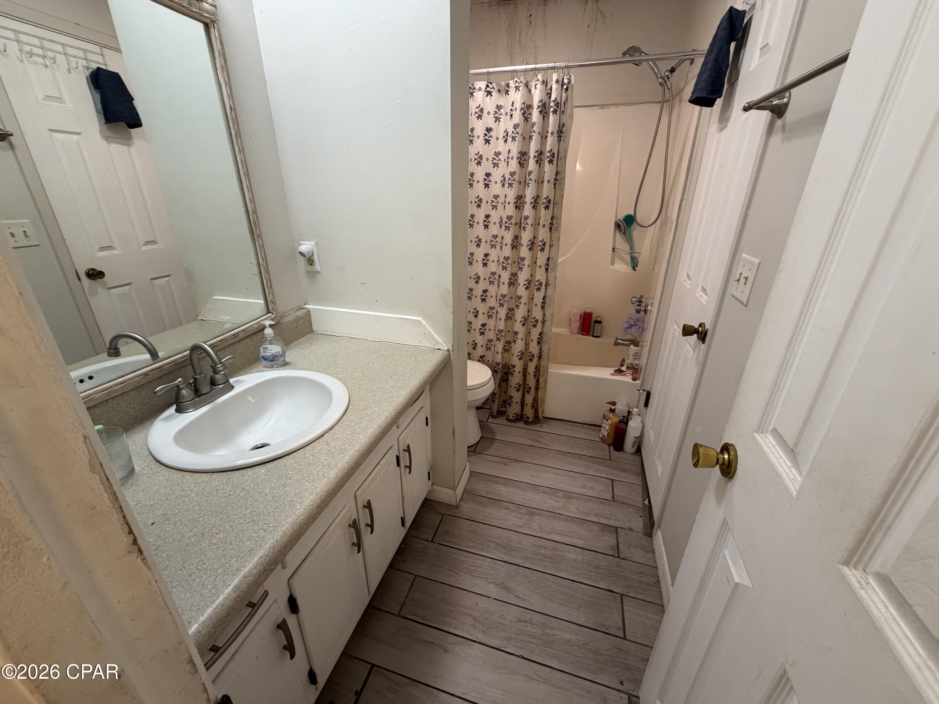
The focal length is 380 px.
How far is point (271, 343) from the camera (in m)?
1.275
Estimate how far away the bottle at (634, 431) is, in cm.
206.8
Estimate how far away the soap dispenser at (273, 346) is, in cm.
130.1
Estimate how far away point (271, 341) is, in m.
1.275
